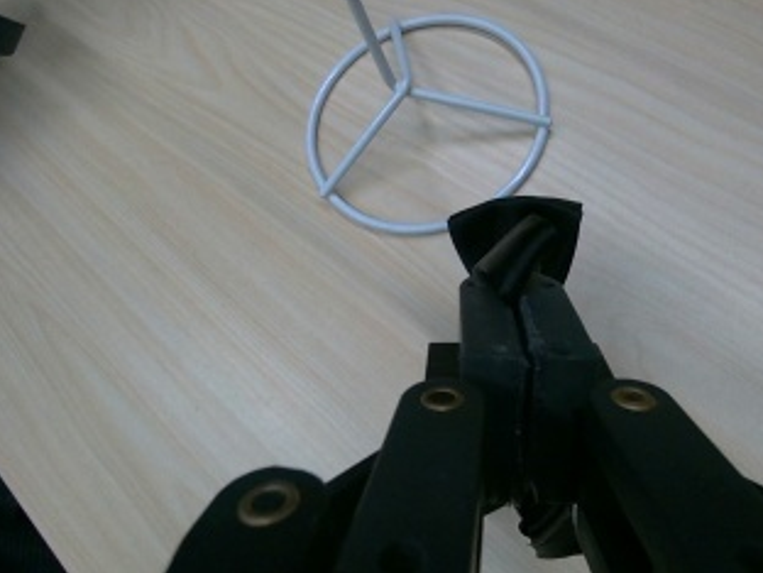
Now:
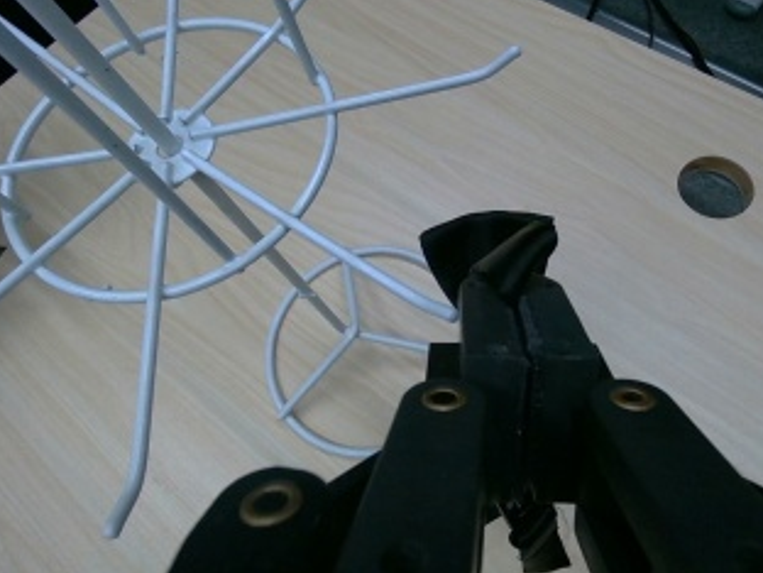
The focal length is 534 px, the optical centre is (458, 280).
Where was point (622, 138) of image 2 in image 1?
out of view
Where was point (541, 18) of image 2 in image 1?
out of view
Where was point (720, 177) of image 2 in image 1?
out of view
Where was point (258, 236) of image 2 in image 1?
out of view
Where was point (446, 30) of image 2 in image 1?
out of view
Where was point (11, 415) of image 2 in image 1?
[46, 213]
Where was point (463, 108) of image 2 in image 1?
out of view
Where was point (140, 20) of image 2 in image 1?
out of view
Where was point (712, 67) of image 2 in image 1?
out of view
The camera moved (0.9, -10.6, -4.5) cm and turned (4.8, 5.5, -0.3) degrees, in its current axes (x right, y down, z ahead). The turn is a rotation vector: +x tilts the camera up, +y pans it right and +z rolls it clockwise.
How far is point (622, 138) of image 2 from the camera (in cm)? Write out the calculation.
In image 1: out of view, so can't triangulate
Depth: about 38.4 cm
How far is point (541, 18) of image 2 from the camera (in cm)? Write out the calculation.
In image 1: out of view, so can't triangulate
Depth: about 43.5 cm
